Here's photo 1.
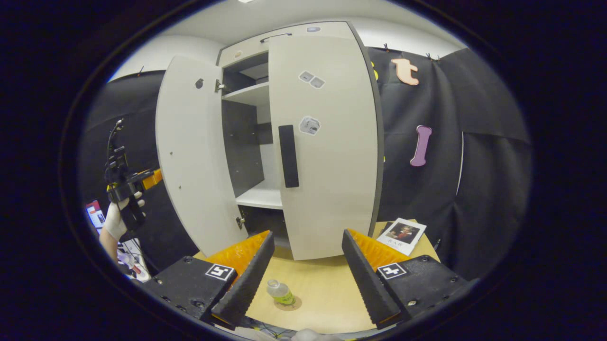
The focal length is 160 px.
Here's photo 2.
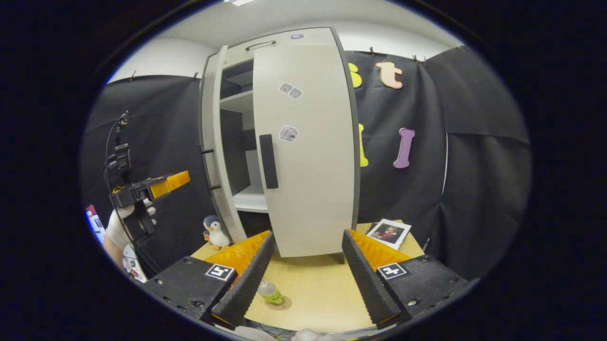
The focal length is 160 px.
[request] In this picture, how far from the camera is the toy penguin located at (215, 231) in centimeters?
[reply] 62.3 centimetres
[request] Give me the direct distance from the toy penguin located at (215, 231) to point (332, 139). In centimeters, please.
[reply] 72.5 centimetres
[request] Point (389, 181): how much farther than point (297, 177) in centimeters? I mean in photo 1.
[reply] 51.0 centimetres
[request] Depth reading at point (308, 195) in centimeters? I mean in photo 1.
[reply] 38.0 centimetres
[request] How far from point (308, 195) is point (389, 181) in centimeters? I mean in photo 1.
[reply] 72.0 centimetres
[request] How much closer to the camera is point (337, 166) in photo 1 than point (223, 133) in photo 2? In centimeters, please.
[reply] 16.6 centimetres
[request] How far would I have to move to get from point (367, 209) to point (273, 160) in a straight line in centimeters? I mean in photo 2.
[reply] 86.8 centimetres
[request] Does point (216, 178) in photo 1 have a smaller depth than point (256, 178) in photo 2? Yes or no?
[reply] Yes
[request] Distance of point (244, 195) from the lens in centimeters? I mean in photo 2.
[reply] 58.0 centimetres
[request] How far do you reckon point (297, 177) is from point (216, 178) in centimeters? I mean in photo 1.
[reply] 27.2 centimetres
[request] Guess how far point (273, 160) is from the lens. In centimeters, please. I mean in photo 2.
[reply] 35.6 centimetres
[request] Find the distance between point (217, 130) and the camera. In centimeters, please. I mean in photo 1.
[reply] 41.7 centimetres
